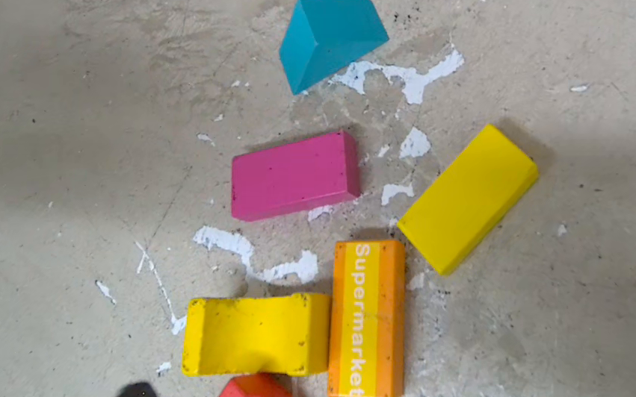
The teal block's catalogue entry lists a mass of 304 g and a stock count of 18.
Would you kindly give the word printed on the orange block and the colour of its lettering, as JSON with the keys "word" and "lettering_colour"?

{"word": "Supermarket", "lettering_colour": "white"}

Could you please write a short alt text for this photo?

Colourful toy blocks lie scattered on a worn grey surface.

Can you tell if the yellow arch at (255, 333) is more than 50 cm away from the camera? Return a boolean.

False

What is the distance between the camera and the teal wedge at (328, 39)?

About 24.0 cm from the camera.

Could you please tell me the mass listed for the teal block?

The mass listed for the teal block is 304 g.

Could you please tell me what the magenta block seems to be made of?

It seems to be made of painted wood.

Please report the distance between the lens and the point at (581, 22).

20.9 cm.

